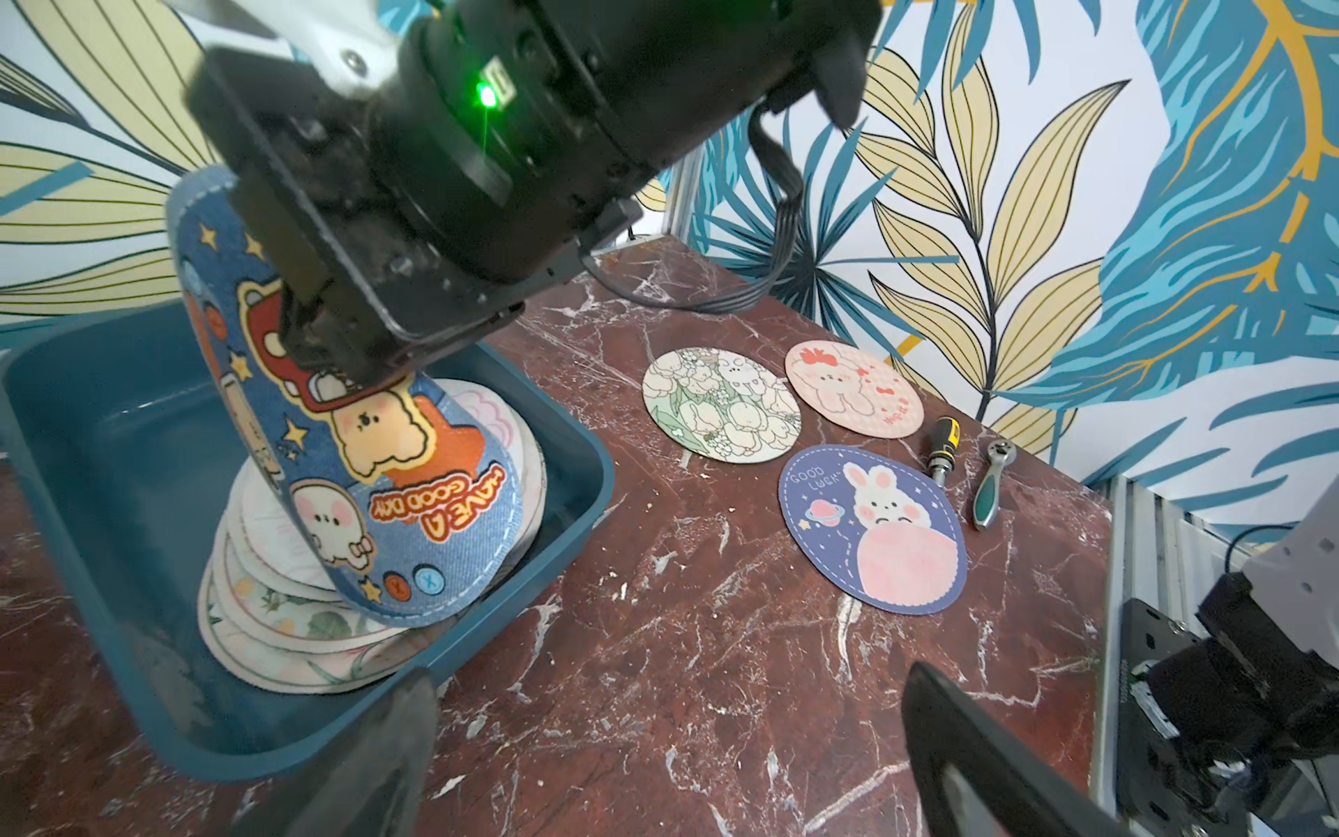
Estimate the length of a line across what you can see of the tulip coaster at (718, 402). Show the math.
Actual span ≈ 18.0 cm
Edge pixels: (642, 382), (799, 427)
Span in pixels = √((799 − 642)² + (427 − 382)²) = 163 px
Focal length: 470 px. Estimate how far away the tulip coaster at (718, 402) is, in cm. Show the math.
Distance from the camera = focal length × actual span ÷ span in pixels = 470 × 18.0 ÷ 163 = 51.9 cm
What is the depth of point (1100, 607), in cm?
43.0
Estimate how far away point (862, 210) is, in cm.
66.0
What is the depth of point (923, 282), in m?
0.647
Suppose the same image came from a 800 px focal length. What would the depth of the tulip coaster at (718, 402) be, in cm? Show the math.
Distance from the camera = focal length × actual span ÷ span in pixels = 800 × 18.0 ÷ 163 = 88.3 cm
